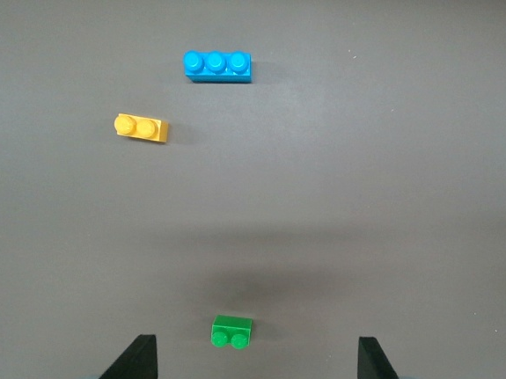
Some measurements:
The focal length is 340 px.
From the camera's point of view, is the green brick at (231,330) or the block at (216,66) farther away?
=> the green brick
